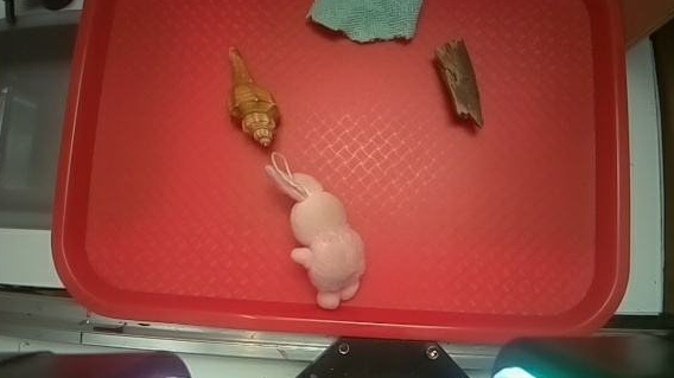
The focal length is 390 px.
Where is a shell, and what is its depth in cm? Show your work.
Pixel: (249, 102)
Endpoints: (229, 112), (262, 87)
Size in the image = √((262 − 229)² + (112 − 87)²) = 41 px
Physical size ≈ 2.8 cm
Depth = focal length × physical size ÷ size in the image = 390 × 2.8 ÷ 41 = 26.6 cm
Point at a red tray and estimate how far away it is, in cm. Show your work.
Pixel: (151, 249)
Endpoints: (62, 141), (627, 141)
Size in the image = 627 − 62 = 565 px
Physical size ≈ 40.8 cm
Depth = focal length × physical size ÷ size in the image = 390 × 40.8 ÷ 565 = 28.2 cm
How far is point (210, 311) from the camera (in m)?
0.265
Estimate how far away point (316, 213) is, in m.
0.243
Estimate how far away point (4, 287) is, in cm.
28.2
